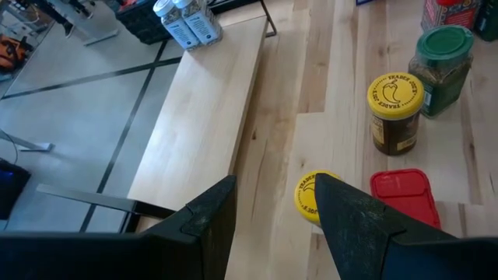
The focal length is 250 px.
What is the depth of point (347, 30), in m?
0.45
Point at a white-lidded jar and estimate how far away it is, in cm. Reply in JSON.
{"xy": [175, 22], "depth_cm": 49.4}
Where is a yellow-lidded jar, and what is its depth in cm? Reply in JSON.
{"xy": [394, 96], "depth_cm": 24.0}
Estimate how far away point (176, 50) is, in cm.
250.1
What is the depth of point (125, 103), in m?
2.45
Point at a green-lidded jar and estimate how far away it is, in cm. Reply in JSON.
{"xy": [441, 61], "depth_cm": 24.2}
